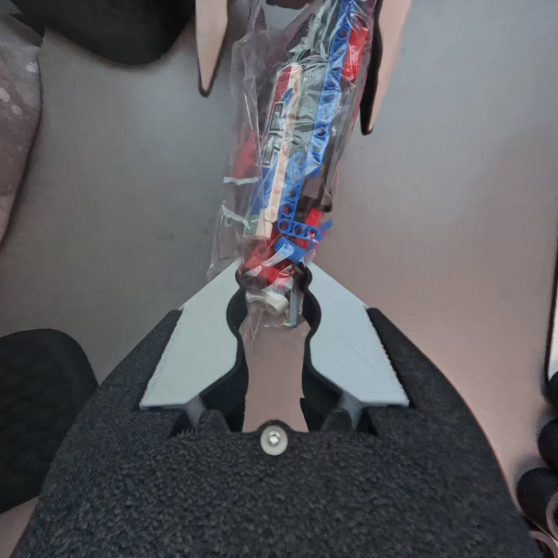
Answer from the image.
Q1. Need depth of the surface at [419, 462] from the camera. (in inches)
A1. 2.0 inches.

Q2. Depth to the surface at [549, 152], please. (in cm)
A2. 22.7 centimetres.

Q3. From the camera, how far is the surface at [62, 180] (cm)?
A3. 22.4 centimetres.

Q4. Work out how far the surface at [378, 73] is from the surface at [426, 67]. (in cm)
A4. 14.9 centimetres.

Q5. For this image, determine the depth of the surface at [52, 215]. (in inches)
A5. 8.7 inches.

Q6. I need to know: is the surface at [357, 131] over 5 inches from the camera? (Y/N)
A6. Y.

